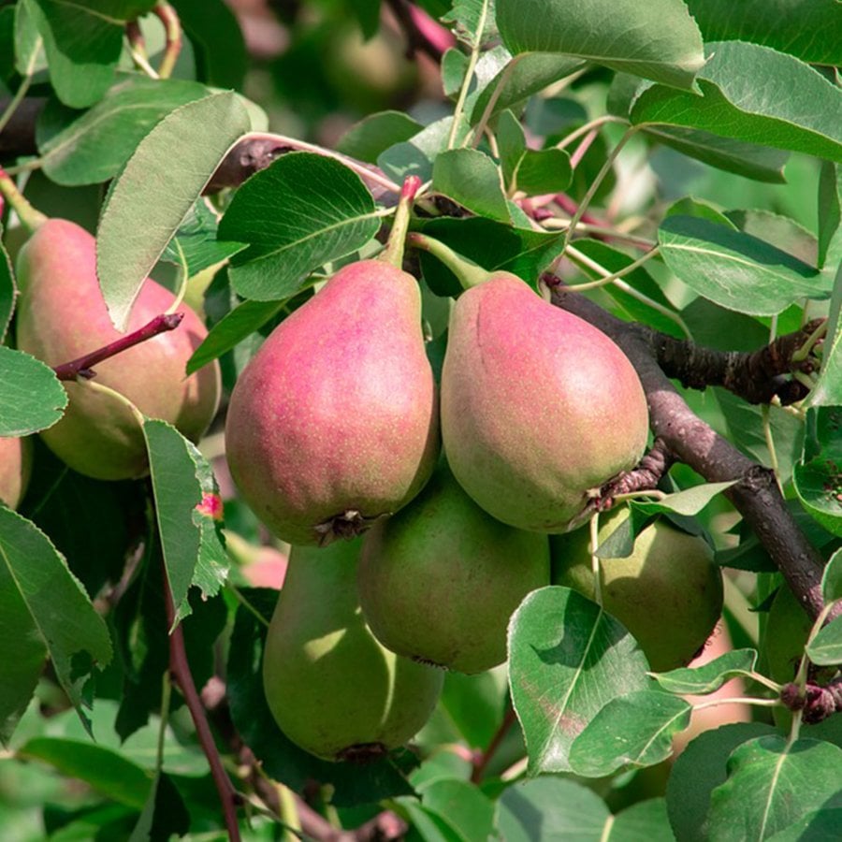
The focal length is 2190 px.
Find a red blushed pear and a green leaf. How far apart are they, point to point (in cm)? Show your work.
Red blushed pear: pixel (338, 405), depth ≈ 65.0 cm
Green leaf: pixel (160, 194), depth ≈ 69.1 cm
Gap across the image ≈ 8.8 cm
Depth gap = 69.1 - 65.0 = 4.1 cm
Total distance = √(gap across the image² + depth gap²) = √(8.8² + 4.1²) = 9.7 cm
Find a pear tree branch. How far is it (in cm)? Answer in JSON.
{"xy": [711, 453], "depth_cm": 69.1}
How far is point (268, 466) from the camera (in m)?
0.658
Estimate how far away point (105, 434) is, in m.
0.750
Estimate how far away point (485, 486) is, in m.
0.653
